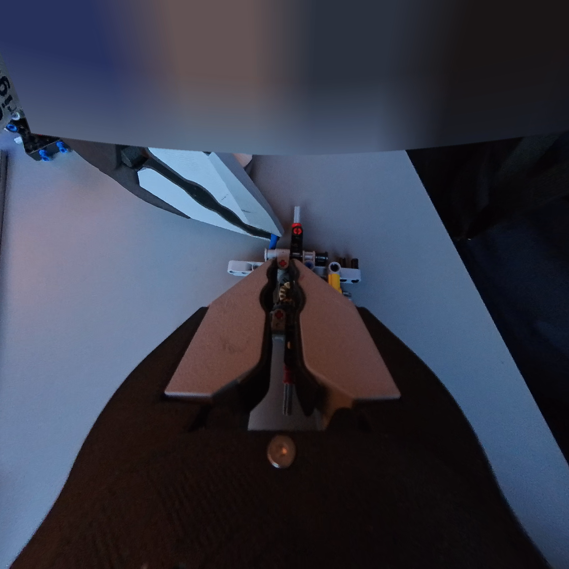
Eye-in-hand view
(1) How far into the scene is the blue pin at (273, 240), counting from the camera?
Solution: 164 millimeters.
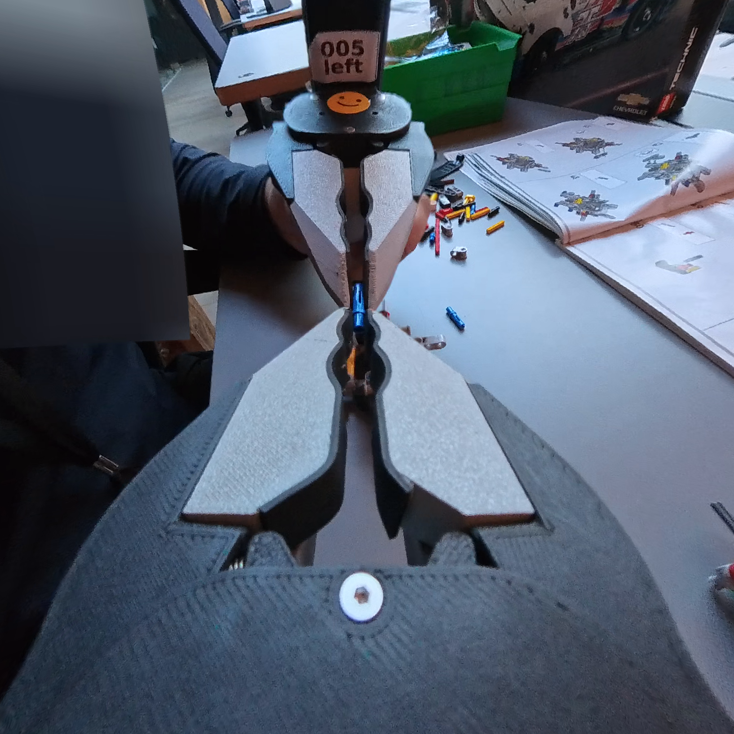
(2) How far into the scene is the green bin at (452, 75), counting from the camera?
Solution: 492 millimeters.
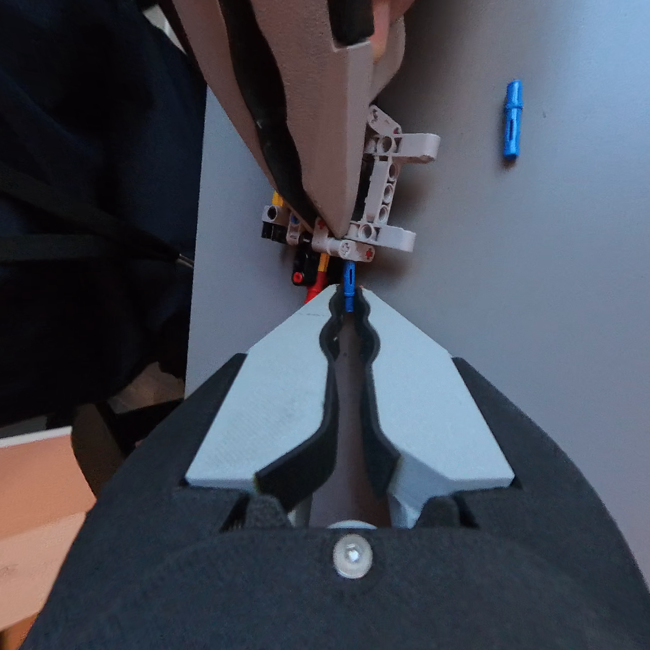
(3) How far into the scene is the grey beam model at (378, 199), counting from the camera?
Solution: 127 millimeters.
